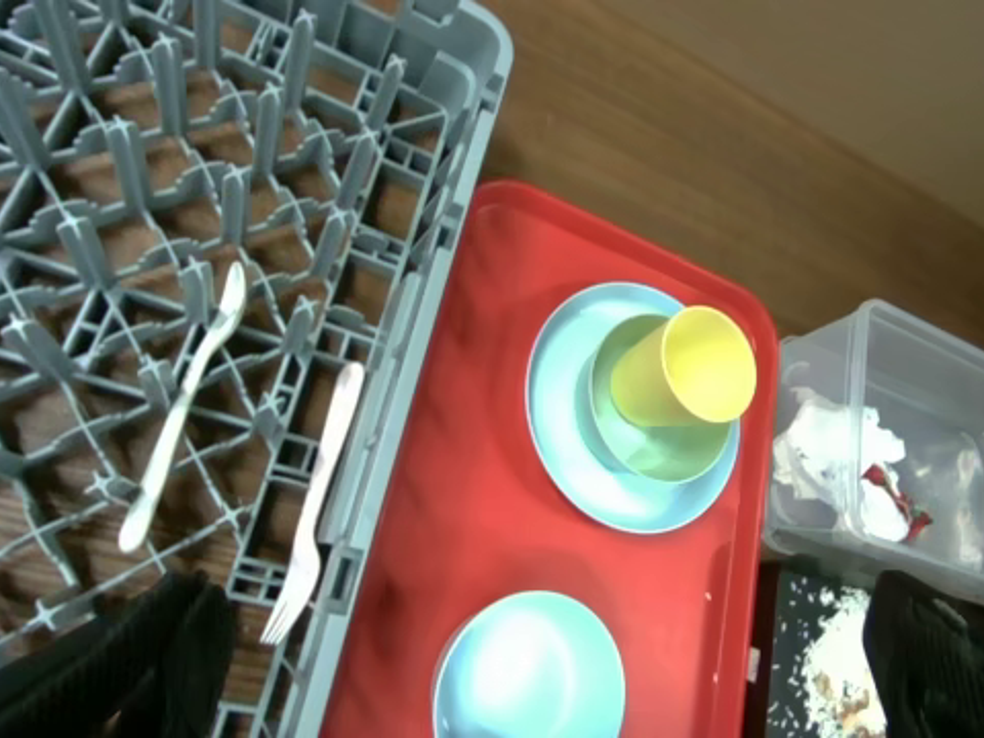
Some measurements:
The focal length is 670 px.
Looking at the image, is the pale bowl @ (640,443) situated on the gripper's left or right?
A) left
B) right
B) right
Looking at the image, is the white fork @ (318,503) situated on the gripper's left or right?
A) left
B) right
A) left
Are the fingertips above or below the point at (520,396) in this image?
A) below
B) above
A) below
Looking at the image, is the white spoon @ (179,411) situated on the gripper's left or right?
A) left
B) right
A) left
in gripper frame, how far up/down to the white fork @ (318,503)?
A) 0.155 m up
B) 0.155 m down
B) 0.155 m down
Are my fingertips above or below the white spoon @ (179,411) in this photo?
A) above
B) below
B) below
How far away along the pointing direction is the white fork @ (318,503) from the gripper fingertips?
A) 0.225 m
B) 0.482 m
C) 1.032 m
A) 0.225 m
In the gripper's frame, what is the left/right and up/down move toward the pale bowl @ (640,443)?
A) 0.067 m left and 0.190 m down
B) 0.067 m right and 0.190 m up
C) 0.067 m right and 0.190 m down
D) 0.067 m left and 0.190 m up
C) 0.067 m right and 0.190 m down
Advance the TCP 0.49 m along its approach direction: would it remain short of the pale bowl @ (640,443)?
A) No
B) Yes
A) No
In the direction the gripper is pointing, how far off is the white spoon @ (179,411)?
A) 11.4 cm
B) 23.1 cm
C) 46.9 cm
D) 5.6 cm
B) 23.1 cm
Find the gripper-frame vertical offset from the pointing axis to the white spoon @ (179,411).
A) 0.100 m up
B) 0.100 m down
B) 0.100 m down
